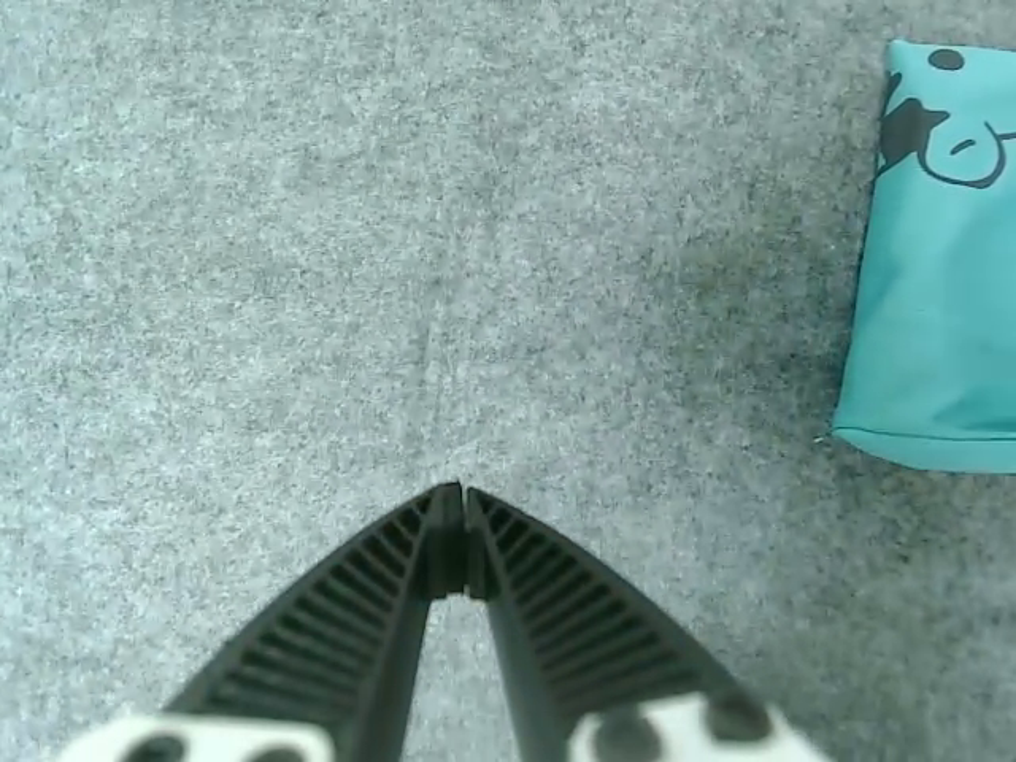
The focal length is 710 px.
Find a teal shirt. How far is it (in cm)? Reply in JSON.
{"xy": [939, 270], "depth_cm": 22.9}
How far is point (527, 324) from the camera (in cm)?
27.1
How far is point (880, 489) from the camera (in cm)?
25.8
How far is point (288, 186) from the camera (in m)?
0.280
